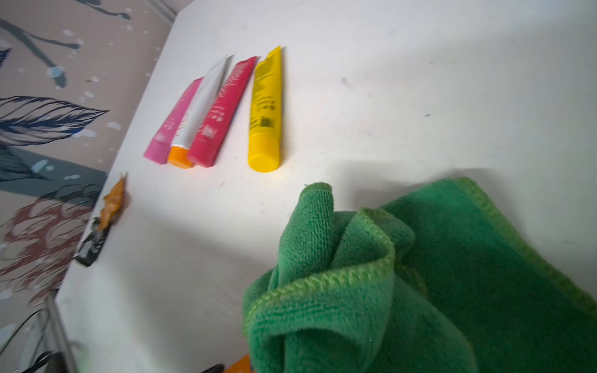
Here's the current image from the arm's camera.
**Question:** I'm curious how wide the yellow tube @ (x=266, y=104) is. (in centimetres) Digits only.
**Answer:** 3

